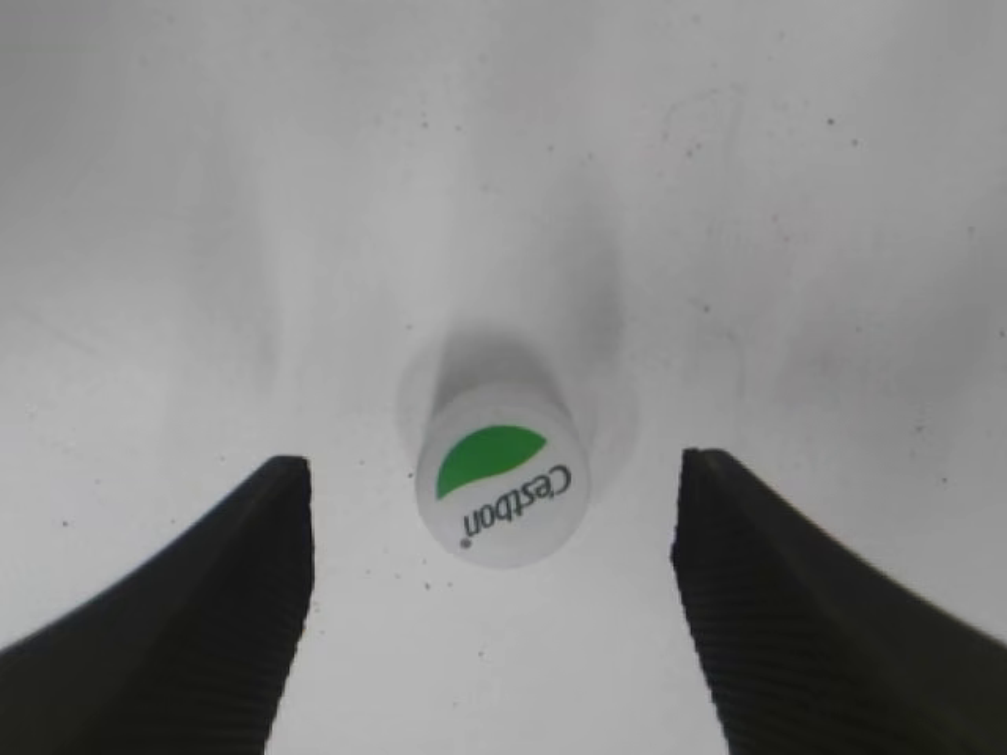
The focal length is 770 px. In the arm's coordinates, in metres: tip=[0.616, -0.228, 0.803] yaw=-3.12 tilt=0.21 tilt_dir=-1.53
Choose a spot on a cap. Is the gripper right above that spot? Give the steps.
Cap: pixel (501, 486)
Spot straight below the gripper: (498, 487)
Gap right in the image ≈ 0.001 m
Gap up in the image ≈ 0.000 m
Image right, in the arm's axes = (cos(yaw), sin(yaw)) = (cos(-3.12), sin(-3.12)) = (-1.000, -0.022)
Image up, in the arm's axes = (-sin(yaw), cos(yaw)) = (0.022, -1.000)
Move = gap right * image right + gap up * image up = 0.001 * (-1.000, -0.022) + 0.000 * (0.022, -1.000) = (-0.001, 0.000) m
New position = tip + move = (0.616, -0.228) + (-0.001, 0.000) = (0.615, -0.228) m
Distance to move = sqrt((-0.001)^2 + 0.000^2) = 0.001 m
Lined up (within 0.02 m)? 0.001 < 0.02, so yes
